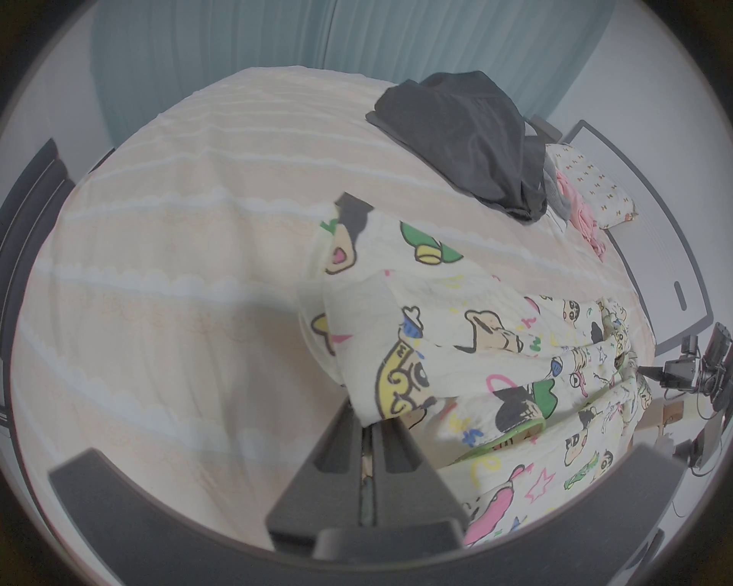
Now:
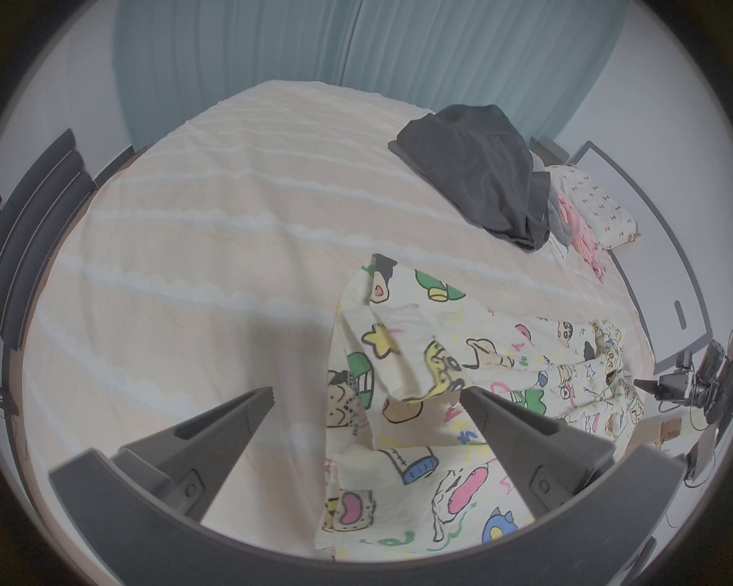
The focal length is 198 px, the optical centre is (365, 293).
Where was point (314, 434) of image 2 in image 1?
[263, 442]
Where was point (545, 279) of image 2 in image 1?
[545, 252]
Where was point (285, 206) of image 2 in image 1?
[242, 180]
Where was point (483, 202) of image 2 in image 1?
[471, 167]
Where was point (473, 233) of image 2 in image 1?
[462, 201]
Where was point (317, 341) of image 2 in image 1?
[265, 328]
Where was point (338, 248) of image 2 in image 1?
[297, 219]
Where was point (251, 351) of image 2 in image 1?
[191, 343]
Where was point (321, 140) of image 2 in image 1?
[292, 115]
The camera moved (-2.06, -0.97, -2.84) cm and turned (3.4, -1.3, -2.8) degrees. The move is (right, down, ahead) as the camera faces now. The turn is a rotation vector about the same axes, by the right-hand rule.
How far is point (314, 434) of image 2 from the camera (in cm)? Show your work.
In image 1: (263, 442)
Lens distortion: too large to triangulate
Depth ≈ 9.8 cm
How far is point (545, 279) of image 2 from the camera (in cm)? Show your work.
In image 1: (545, 252)
Lens distortion: too large to triangulate
Depth ≈ 24.4 cm
